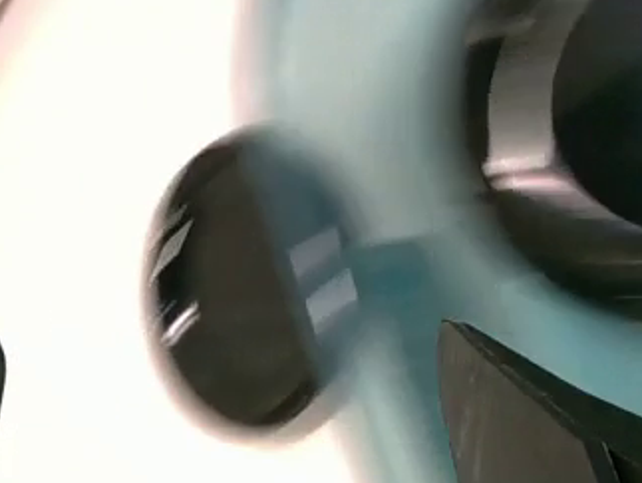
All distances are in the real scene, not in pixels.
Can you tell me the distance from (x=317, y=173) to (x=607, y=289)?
165mm

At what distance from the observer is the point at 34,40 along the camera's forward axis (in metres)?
0.591

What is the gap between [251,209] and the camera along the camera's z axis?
39.7cm

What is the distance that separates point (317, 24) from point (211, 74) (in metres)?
0.082

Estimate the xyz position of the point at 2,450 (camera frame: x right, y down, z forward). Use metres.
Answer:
(-0.250, 0.164, 0.595)

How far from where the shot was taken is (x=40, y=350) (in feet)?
1.845

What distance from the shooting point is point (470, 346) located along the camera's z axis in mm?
132

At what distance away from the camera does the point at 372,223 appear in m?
0.355

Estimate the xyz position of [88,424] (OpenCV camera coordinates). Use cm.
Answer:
(-15.5, 12.2, 51.2)

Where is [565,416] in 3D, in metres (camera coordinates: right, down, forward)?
(0.030, 0.021, 0.099)

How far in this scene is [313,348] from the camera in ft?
1.190

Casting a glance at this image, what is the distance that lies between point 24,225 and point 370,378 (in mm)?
350

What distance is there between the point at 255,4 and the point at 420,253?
17.3 centimetres

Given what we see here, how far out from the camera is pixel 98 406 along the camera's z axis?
505 mm

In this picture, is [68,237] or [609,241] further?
[68,237]

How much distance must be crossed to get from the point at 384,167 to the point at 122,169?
213 mm

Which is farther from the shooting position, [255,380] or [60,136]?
[60,136]

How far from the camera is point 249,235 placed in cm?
39.9

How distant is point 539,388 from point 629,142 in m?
0.164

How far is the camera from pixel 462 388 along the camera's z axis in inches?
5.37

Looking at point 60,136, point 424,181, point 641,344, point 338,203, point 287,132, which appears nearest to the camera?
point 641,344

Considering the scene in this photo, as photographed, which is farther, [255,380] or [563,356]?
[255,380]

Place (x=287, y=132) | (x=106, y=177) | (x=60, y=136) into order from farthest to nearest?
(x=60, y=136)
(x=106, y=177)
(x=287, y=132)
